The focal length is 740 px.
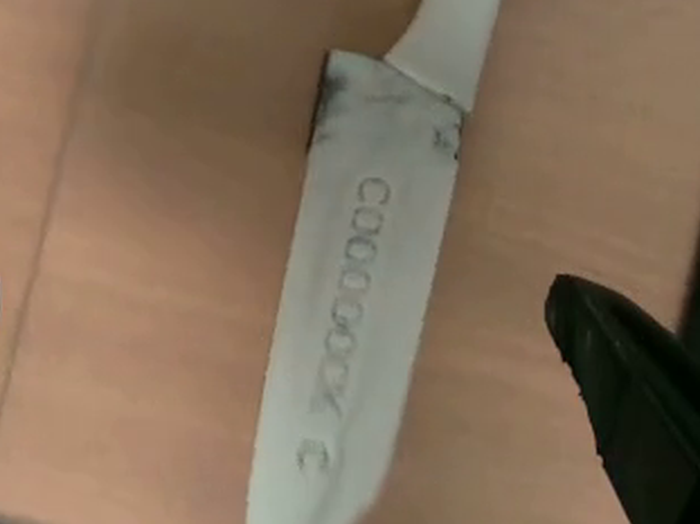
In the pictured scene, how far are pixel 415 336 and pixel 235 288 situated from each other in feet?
0.18

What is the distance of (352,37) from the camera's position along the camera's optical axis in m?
0.23

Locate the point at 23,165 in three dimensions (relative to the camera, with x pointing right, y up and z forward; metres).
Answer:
(-0.100, 0.030, 0.218)

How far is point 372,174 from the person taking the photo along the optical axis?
224 millimetres

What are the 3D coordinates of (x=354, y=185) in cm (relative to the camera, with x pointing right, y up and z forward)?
(0.0, 2.2, 22.2)

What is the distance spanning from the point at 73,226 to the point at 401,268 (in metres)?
0.10

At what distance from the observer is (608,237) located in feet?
0.78

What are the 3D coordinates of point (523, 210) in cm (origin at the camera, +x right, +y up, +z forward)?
(5.0, 1.5, 23.5)

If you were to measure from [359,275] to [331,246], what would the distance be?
0.01 metres

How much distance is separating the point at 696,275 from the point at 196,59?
0.16 metres

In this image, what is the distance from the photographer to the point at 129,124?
8.78 inches

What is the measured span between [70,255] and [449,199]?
0.12 meters

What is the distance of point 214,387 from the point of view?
218 mm

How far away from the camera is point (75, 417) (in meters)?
0.21

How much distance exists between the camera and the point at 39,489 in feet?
0.69

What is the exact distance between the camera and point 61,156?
0.720ft

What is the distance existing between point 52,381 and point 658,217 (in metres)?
0.19

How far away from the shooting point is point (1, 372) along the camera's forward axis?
21.8cm
